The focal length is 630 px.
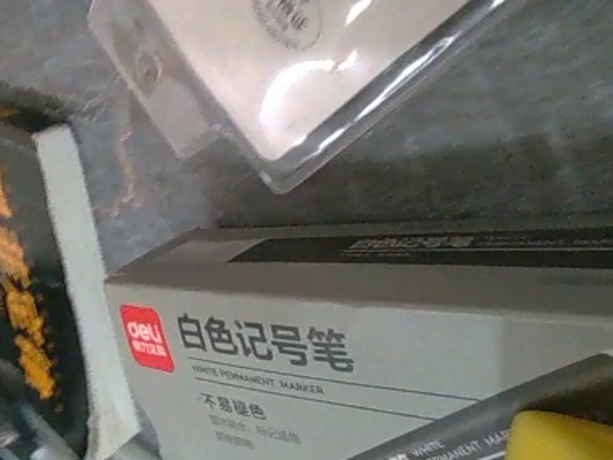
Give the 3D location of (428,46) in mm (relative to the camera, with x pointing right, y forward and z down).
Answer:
(21, 110, -32)

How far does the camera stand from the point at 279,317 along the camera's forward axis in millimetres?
117

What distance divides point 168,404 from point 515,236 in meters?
0.090

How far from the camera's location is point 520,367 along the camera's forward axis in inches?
3.69

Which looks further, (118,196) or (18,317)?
(18,317)

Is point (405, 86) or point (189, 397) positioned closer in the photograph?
point (405, 86)

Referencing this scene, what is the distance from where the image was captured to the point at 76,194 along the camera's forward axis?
210 mm

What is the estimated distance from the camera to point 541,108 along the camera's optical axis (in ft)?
0.353

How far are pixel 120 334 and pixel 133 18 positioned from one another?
3.02 inches

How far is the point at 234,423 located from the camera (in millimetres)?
140

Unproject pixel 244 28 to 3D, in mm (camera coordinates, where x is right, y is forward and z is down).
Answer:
(-12, 123, -40)

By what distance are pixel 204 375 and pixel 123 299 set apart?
0.027 meters

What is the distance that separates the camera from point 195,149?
0.149 m

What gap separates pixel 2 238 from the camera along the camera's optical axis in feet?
0.798

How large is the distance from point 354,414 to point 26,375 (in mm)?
227

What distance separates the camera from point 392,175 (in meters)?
0.132

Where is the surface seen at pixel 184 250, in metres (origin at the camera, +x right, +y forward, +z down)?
(-0.031, 0.156, 0.005)

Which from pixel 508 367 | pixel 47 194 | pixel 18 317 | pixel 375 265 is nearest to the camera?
pixel 508 367

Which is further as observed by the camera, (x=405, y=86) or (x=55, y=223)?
(x=55, y=223)

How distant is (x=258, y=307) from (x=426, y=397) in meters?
0.034

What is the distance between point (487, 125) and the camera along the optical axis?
11.5 centimetres

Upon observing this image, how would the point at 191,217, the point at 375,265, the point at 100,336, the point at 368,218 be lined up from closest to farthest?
1. the point at 375,265
2. the point at 368,218
3. the point at 191,217
4. the point at 100,336

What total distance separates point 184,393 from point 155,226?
67 mm
